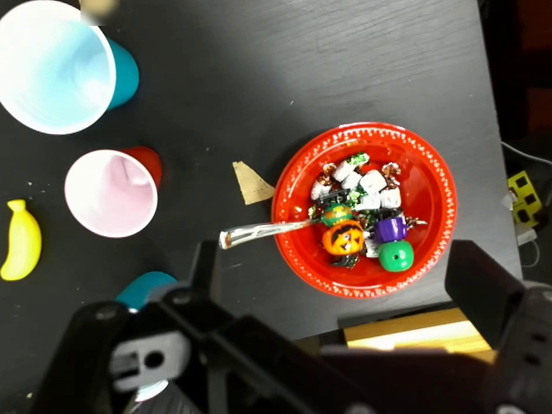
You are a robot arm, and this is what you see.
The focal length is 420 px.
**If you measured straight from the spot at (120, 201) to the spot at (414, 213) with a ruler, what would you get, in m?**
Straight line: 0.293 metres.

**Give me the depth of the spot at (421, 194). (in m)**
That's 0.432 metres.

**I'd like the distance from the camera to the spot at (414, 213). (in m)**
0.444 metres.

